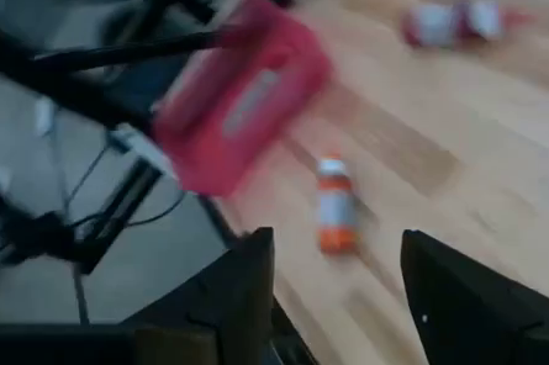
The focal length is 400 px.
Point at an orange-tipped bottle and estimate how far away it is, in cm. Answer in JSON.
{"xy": [334, 186], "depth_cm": 40.8}
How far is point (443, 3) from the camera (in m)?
0.45
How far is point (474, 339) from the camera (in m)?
0.07
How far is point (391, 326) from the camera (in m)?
0.35
